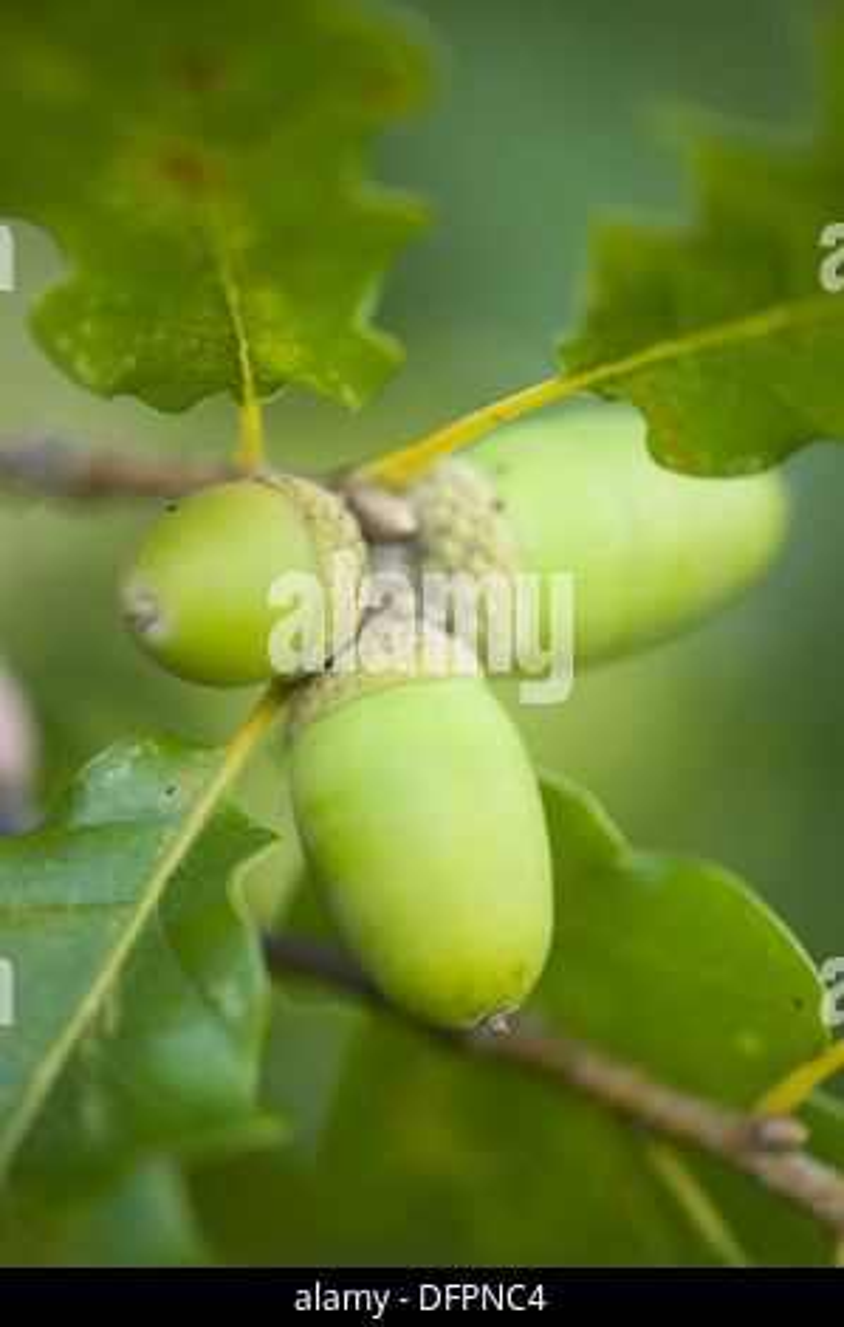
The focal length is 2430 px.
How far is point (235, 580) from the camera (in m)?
0.166
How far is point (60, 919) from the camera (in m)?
0.164
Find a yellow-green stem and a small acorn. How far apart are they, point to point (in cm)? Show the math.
Yellow-green stem: pixel (249, 439), depth ≈ 17.7 cm
Small acorn: pixel (424, 831), depth ≈ 16.2 cm
Offset in the image plane ≈ 3.0 cm
Depth offset = 17.7 - 16.2 = 1.5 cm
Total distance = √(offset in the image plane² + depth offset²) = √(3.0² + 1.5²) = 3.4 cm
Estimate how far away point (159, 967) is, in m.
0.163
